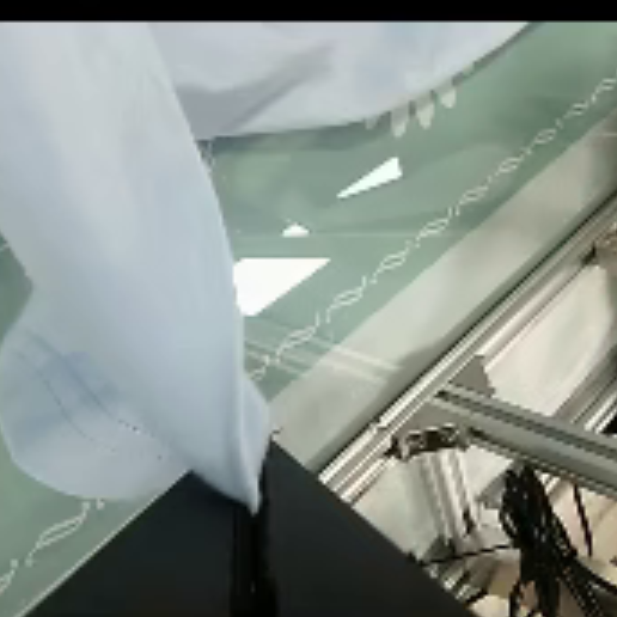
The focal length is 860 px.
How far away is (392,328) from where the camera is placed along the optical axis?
45.2 centimetres

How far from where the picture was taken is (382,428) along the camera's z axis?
453 millimetres

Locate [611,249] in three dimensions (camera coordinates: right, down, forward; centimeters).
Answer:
(19.0, -3.7, 55.2)

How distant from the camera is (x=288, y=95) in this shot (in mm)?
365

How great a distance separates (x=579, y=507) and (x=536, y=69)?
0.33 m

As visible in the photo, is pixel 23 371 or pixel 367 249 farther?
pixel 367 249

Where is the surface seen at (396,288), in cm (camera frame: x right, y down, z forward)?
(4.5, -1.0, 44.8)

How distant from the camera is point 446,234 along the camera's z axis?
0.47m

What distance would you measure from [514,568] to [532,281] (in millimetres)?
172

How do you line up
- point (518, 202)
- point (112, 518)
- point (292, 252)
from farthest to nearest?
point (518, 202), point (292, 252), point (112, 518)

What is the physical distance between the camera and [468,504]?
518 millimetres

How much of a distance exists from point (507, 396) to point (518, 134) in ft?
0.53

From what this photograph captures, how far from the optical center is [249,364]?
387 mm

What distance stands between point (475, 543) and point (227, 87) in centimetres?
32.4

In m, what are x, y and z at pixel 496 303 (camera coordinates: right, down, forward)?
(0.111, -0.003, 0.516)

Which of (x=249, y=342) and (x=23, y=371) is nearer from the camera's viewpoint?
(x=23, y=371)

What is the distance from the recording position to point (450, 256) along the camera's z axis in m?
0.47

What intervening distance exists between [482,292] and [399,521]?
0.463 feet

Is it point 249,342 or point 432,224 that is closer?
point 249,342

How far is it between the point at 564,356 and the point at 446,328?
0.14 metres

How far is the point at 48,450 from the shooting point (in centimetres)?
32.0

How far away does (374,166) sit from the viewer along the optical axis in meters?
0.42

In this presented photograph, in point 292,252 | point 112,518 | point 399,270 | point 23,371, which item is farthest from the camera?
point 399,270
